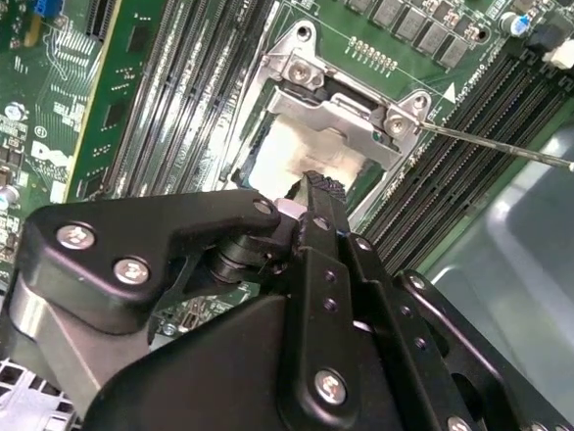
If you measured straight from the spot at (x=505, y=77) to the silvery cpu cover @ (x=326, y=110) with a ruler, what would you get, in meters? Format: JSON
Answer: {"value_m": 0.075}
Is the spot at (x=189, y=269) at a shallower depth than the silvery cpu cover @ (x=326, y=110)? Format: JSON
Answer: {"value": true}
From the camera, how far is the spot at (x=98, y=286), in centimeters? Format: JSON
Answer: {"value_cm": 6.3}
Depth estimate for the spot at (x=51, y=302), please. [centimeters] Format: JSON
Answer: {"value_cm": 6.6}
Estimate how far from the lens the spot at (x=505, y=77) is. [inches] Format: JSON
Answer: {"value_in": 6.1}
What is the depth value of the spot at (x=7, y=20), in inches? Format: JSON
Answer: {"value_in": 4.9}
